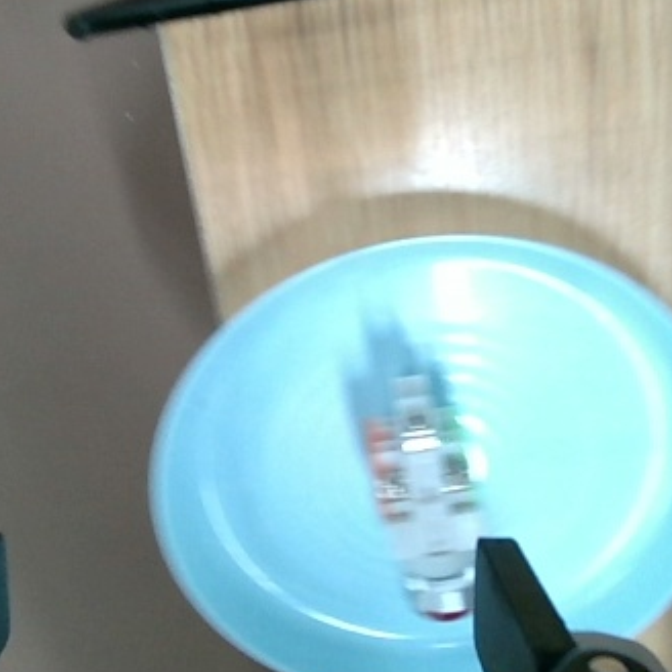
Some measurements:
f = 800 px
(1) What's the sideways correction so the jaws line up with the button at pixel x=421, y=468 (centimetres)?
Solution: 4.9 cm right.
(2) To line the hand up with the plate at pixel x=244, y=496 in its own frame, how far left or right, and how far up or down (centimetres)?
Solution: 0.6 cm left, then 2.4 cm down.
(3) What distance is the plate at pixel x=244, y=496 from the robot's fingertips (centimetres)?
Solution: Roughly 11.7 cm.
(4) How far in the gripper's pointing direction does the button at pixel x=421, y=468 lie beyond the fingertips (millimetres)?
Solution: Roughly 73 mm.
